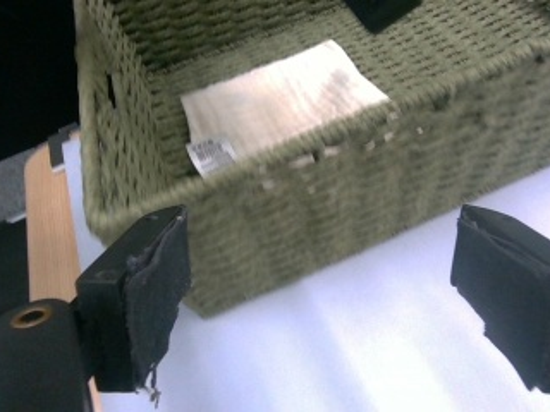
(1) Which is nearer to the camera, would you say: the spot at x=526, y=260 or the cloth at x=279, y=95?
Solution: the spot at x=526, y=260
(2) Estimate the camera's range to the spot at x=358, y=373. No need to be exact.
Solution: 8 inches
(3) Tell me if the spot at x=126, y=316 is beyond 1.6 inches from the camera. Yes or no?
Solution: yes
(4) Tell me how far it is between the cloth at x=279, y=95 and the spot at x=126, y=316. No need to be exact.
Solution: 10 inches
(5) From this vantage point, how far off is the spot at x=342, y=363? No need to be exact.
Solution: 8 inches
(6) Is the spot at x=262, y=306 more in the foreground than the spot at x=126, y=191? Yes or no?
Solution: no
(7) distance camera the spot at x=157, y=115
No need to be exact.
Solution: 13 inches
